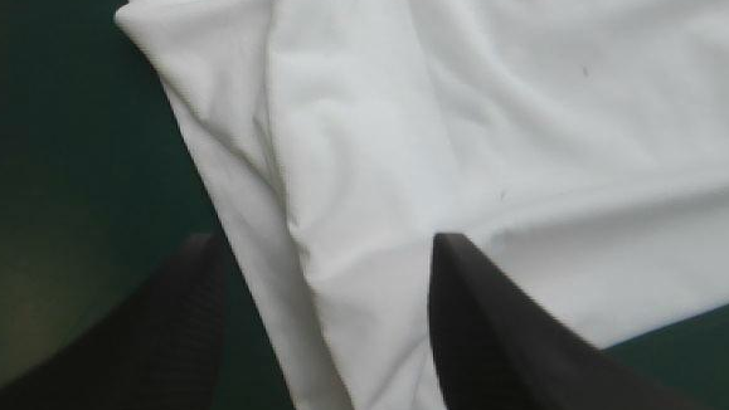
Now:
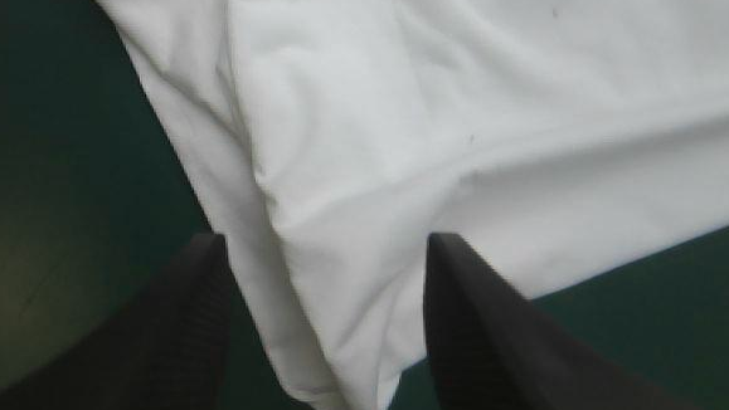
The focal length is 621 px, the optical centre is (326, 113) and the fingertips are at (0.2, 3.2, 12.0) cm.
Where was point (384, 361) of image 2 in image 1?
out of view
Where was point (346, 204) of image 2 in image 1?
[378, 258]
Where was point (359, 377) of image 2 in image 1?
out of view
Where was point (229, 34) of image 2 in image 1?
[267, 86]
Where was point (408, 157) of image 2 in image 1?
[440, 213]
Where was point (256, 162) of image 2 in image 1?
[289, 213]
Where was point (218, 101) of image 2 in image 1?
[254, 150]
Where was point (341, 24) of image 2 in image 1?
[375, 78]
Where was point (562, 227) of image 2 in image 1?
[595, 287]
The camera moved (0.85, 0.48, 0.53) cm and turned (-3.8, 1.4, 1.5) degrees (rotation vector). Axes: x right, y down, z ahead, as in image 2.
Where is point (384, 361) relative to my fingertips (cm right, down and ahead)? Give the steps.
Match in image 1: out of view, so can't triangulate
Estimated depth ~ 28.5 cm
Right of the camera = (x - centre x) * depth / focal length = (384 - 326) * 28.5 / 621 = 2.7 cm
Down from the camera = (y - centre y) * depth / focal length = (361 - 113) * 28.5 / 621 = 11.4 cm
From the fingertips = (right, down, depth) - fingertips = (2.7, 11.4, 28.5) - (0.2, 3.2, 12.0) = (2.5, 8.2, 16.5) cm
Between the fingers? no
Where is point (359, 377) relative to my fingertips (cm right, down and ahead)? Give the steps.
Match in image 1: out of view, so can't triangulate
Estimated depth ~ 25.2 cm
Right of the camera = (x - centre x) * depth / focal length = (359 - 326) * 25.2 / 621 = 1.3 cm
Down from the camera = (y - centre y) * depth / focal length = (377 - 113) * 25.2 / 621 = 10.7 cm
From the fingertips = (right, down, depth) - fingertips = (1.3, 10.7, 25.2) - (0.2, 3.2, 12.0) = (1.1, 7.5, 13.2) cm
Between the fingers? no
